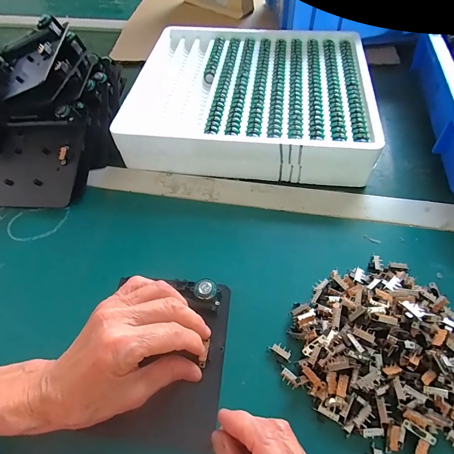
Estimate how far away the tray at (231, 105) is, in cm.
44.9
